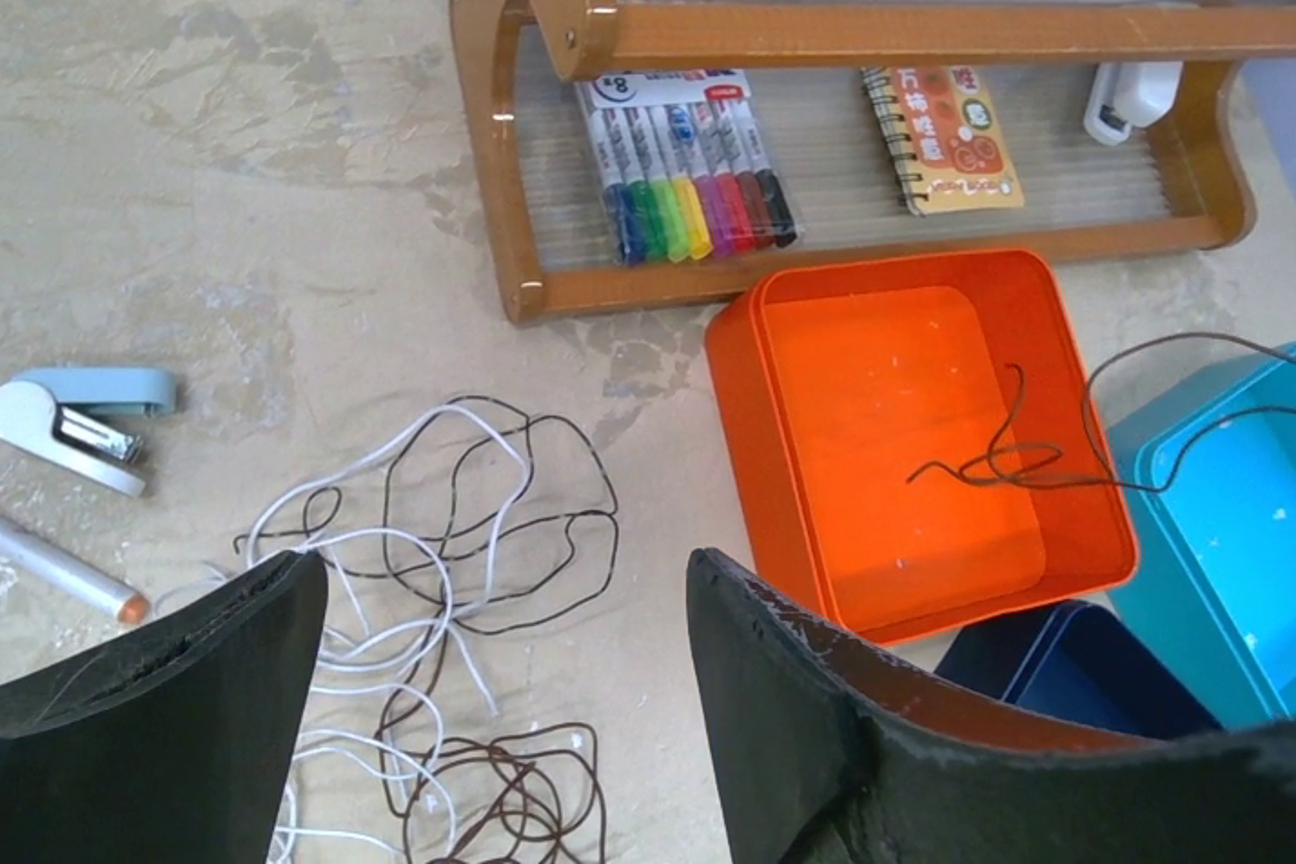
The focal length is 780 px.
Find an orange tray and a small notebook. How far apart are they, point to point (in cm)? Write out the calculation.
Orange tray: at (861, 351), depth: about 44.6 cm
Small notebook: at (935, 109), depth: about 46.0 cm
Offset in the image plane: about 15.4 cm
Depth offset = 46.0 - 44.6 = 1.4 cm
Total distance = sqrt(offset in the image plane^2 + depth offset^2) = sqrt(15.4^2 + 1.4^2) = 15.5 cm
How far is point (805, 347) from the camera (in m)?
0.438
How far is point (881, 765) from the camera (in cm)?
6.6
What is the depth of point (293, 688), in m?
0.128
